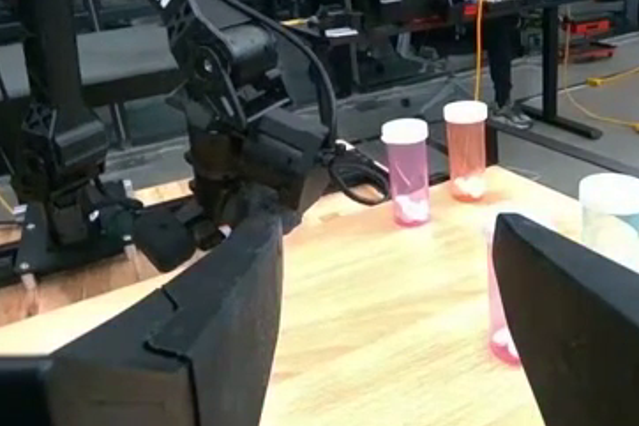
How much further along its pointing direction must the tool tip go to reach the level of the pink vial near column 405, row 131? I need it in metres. ~0.222 metres
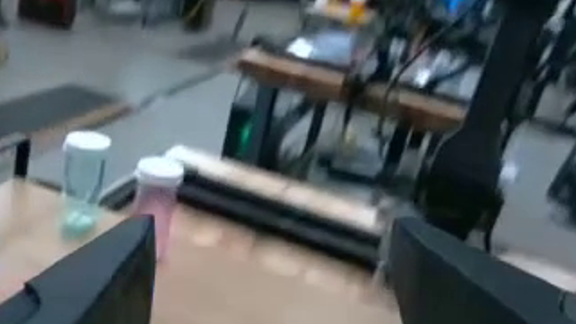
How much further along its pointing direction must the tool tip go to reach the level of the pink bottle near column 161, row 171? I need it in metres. ~0.208 metres
